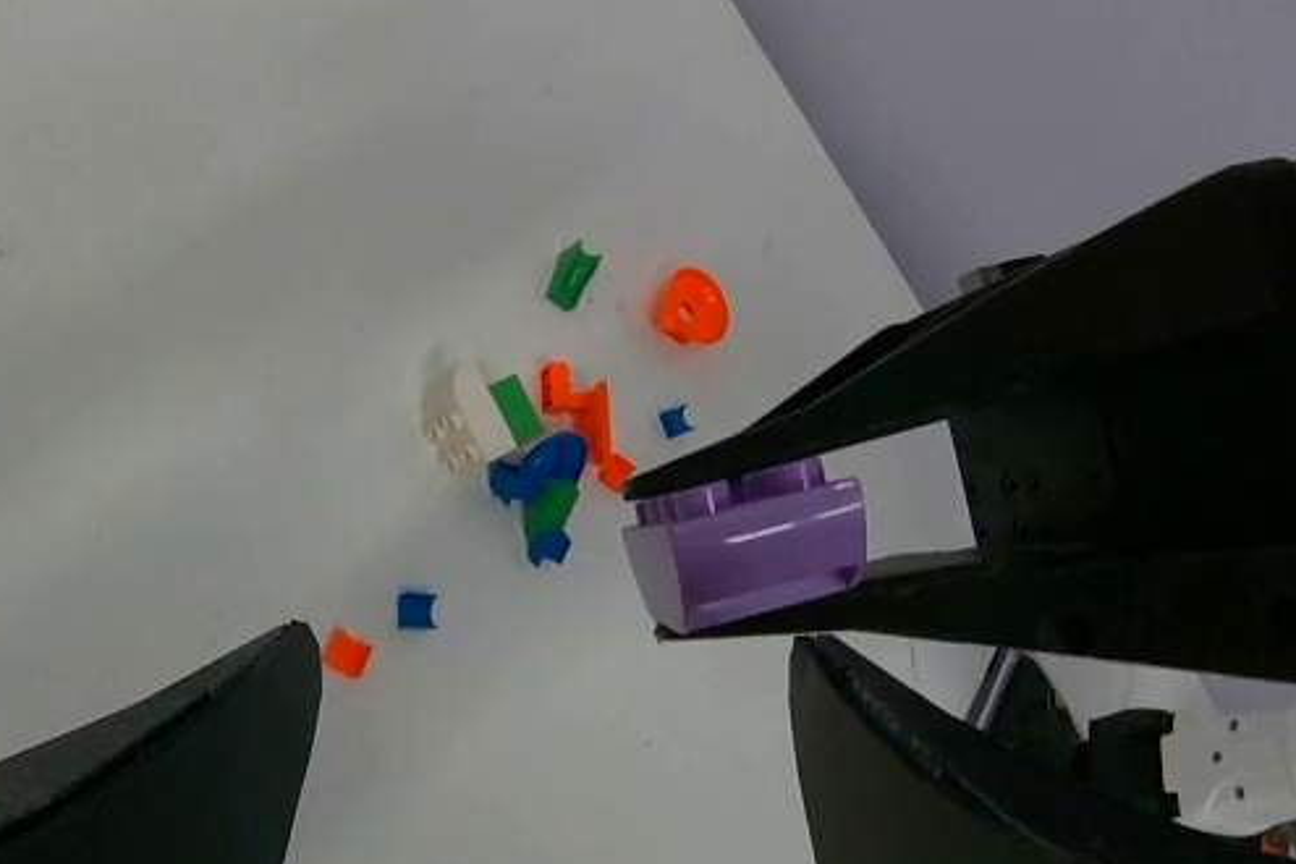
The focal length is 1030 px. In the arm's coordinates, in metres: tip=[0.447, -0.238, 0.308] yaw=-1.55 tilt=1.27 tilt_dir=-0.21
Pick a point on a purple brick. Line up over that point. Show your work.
Purple brick: pixel (755, 548)
Spot straight below the gripper: (107, 767)
Error right in the image ~ 0.031 m
Error up in the image ~ 0.018 m
Image right, in the arm's axes = (cos(yaw), sin(yaw)) = (cos(-1.55), sin(-1.55)) = (0.021, -1.000)
Image up, in the arm's axes = (-sin(yaw), cos(yaw)) = (1.000, 0.021)
Move = error right * image right + error up * image up = 0.031 * (0.021, -1.000) + 0.018 * (1.000, 0.021) = (0.019, -0.031) m
Goal = tip + move = (0.447, -0.238) + (0.019, -0.031) = (0.466, -0.269) m
Distance to move = sqrt(0.019**2 + (-0.031)**2) = 0.036 m
Lined up already (within 0.02 m)? 0.036 >= 0.02, so no
